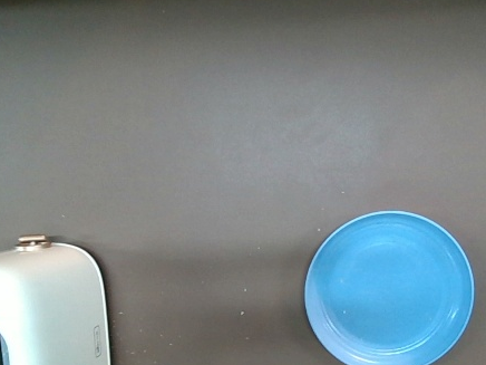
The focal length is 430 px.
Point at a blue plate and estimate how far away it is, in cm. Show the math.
Location: (390, 279)
Endpoints: (305, 292), (473, 292)
Apparent size = 473 − 305 = 168 px
True size ≈ 19.6 cm
Depth = focal length × true size / apparent size = 430 × 19.6 / 168 = 50.2 cm
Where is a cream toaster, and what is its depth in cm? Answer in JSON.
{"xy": [13, 343], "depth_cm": 39.5}
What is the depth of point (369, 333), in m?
0.533
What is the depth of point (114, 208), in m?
0.540
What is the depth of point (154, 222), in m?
0.540
